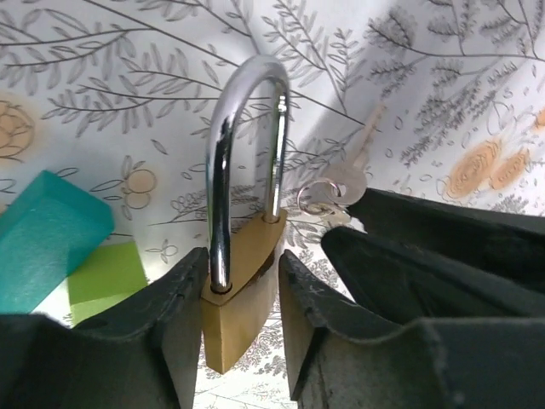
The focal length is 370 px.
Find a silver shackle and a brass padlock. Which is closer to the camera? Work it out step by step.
Silver shackle: pixel (261, 68), depth ≈ 10.7 cm
Brass padlock: pixel (241, 285), depth ≈ 12.8 cm
Depths: 10.7 < 12.8
Closer to the camera: silver shackle
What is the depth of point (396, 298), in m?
0.126
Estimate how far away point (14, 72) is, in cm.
9.2
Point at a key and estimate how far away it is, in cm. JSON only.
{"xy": [344, 172], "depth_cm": 16.1}
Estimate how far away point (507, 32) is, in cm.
15.8
